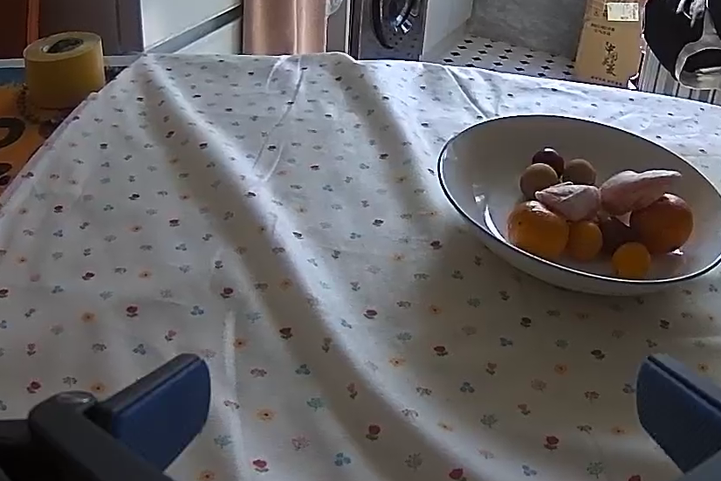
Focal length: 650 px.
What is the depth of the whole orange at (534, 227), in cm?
39.2
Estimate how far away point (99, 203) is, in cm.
41.2
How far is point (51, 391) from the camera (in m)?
0.28
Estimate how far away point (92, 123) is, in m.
0.49
